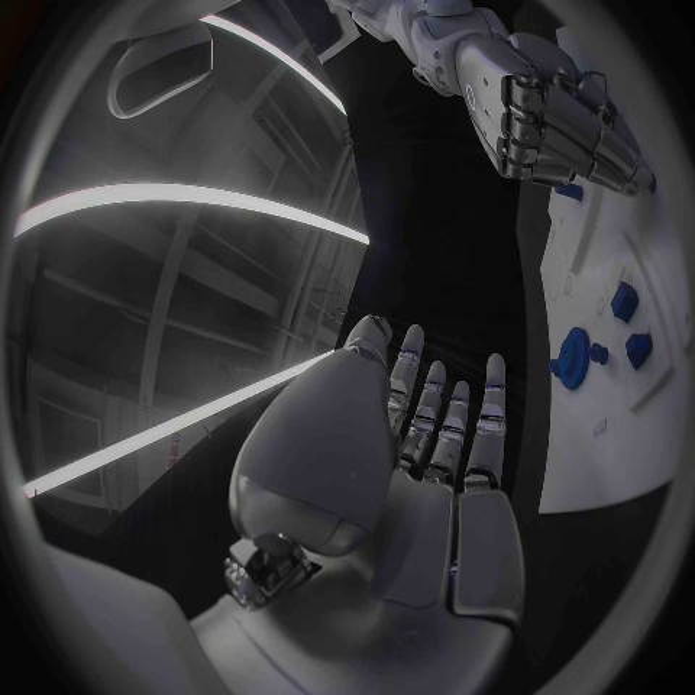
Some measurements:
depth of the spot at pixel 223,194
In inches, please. 44.2 in
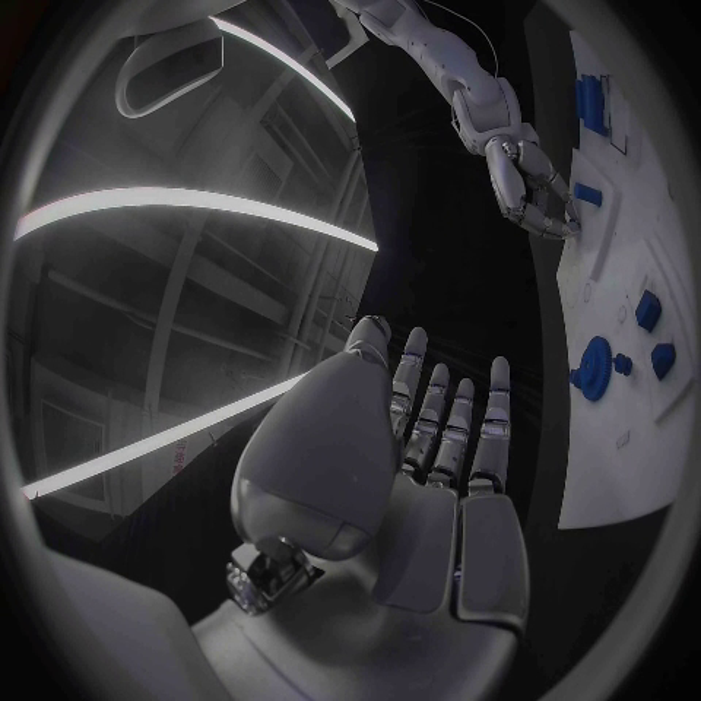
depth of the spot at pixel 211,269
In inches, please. 67.9 in
